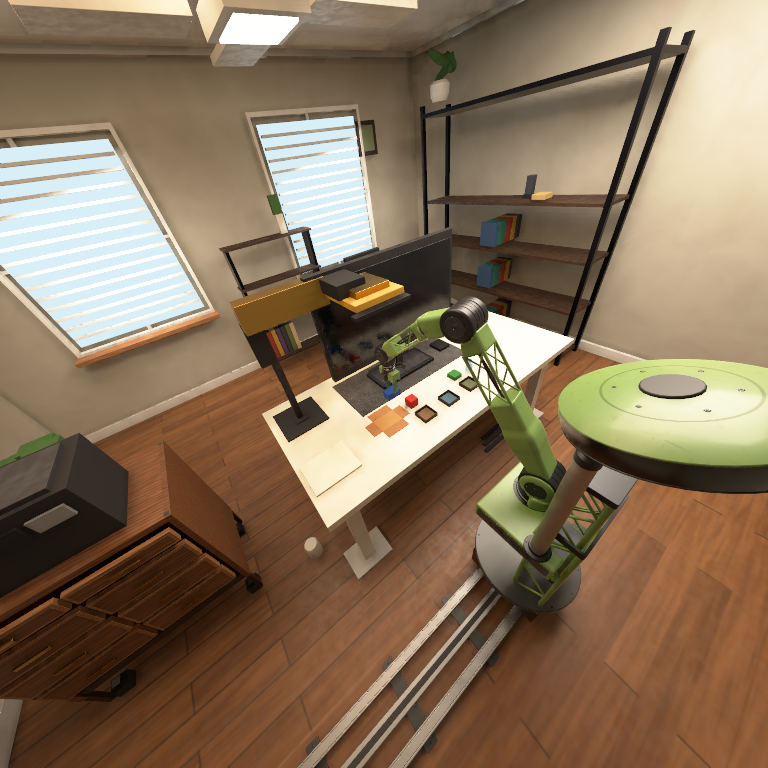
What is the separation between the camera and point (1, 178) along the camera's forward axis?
1.899 metres

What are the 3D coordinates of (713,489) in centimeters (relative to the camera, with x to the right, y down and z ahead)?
(42.3, 13.5, 35.4)

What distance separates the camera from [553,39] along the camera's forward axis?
2.164m

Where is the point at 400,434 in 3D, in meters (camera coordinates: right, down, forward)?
(0.087, 0.267, 1.458)

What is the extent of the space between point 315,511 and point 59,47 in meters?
3.545

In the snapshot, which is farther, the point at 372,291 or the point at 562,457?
the point at 562,457

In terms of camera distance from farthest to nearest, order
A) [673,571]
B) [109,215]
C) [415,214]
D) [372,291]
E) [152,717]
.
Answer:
1. [415,214]
2. [109,215]
3. [673,571]
4. [152,717]
5. [372,291]

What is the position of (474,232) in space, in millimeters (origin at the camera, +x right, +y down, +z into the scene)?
(1141, -1909, 3473)

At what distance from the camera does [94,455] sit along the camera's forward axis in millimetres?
1123

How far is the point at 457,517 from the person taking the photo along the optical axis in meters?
1.853

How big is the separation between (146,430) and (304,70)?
392.8 centimetres

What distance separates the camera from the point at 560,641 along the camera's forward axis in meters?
1.344

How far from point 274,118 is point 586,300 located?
3497 millimetres

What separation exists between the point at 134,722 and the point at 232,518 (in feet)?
2.987

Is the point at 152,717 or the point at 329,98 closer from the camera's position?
the point at 152,717

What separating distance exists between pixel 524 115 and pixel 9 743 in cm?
532.3

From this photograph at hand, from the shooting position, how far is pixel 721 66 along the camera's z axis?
5.463 ft

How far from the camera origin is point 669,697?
117.4 centimetres

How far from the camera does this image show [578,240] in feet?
8.676

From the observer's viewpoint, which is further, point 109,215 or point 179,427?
point 179,427

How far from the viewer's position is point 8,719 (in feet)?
4.430

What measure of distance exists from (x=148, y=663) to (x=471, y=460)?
2262 mm

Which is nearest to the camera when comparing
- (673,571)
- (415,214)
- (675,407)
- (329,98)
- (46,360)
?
(675,407)
